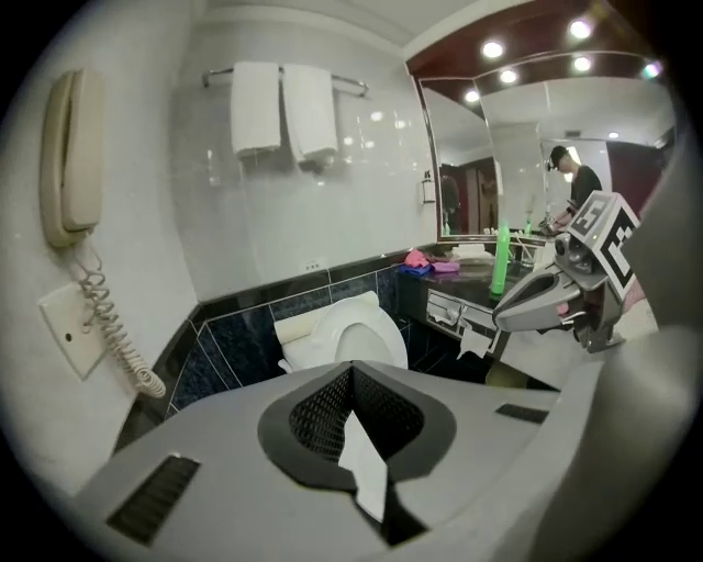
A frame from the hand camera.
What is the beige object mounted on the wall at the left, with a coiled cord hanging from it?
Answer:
A wall telephone
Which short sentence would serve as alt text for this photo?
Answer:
A wide-angle view of a hotel-style bathroom, seen from a robot's wrist or hand-held gripper.
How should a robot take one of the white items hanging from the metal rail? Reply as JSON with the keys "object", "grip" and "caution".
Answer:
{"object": "white towel", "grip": "pinch the fabric near its lower edge and pull gently down", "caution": "avoid tugging on the rail or dropping the towel on the floor"}
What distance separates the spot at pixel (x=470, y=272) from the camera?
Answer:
About 65.4 cm.
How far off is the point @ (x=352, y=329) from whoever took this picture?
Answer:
About 45.8 cm.
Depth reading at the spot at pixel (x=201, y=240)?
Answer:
About 39.0 cm.
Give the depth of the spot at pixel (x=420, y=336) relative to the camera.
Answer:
About 106.9 cm.
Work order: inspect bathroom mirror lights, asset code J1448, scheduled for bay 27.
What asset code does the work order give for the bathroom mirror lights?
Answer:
The work order gives the asset code J1448.
